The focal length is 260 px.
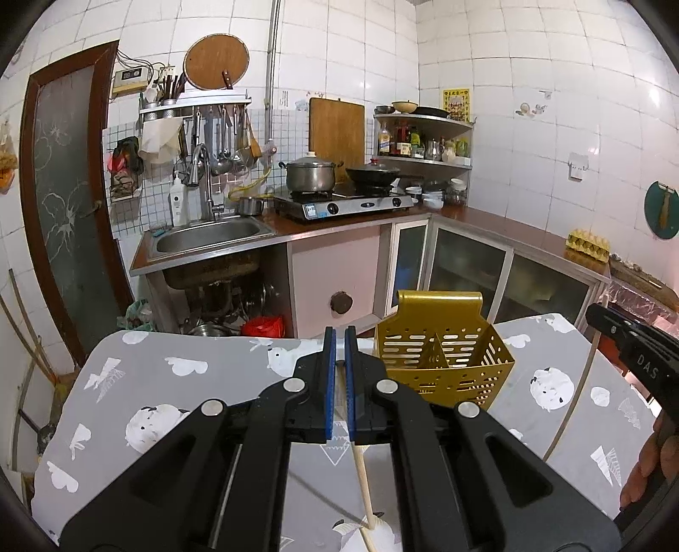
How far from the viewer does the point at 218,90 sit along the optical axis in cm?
103.2

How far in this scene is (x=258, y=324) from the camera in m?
1.235

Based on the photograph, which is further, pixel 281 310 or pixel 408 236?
pixel 408 236

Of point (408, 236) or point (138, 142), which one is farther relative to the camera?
point (408, 236)

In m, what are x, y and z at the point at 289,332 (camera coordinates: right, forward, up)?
(-0.242, 1.236, -0.301)

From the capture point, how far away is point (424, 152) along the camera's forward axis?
66.07 inches

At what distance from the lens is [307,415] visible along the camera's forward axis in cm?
6.5

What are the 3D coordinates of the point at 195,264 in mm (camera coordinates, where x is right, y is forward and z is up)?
(-545, 885, 24)

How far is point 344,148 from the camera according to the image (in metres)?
1.617

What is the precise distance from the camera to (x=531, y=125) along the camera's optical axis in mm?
1195

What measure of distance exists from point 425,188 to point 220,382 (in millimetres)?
2023

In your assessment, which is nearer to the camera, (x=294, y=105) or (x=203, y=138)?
(x=203, y=138)

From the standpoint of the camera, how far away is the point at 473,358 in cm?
30.6

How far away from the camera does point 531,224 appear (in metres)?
1.424

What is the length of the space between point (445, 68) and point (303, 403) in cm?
240.1

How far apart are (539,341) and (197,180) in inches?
48.02

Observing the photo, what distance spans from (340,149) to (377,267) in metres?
0.816

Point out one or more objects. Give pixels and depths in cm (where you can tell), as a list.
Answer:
- yellow perforated utensil holder [444,365]
- pot [310,174]: 116.7 cm
- wooden chopstick [361,471]
- sink [208,234]: 101.0 cm
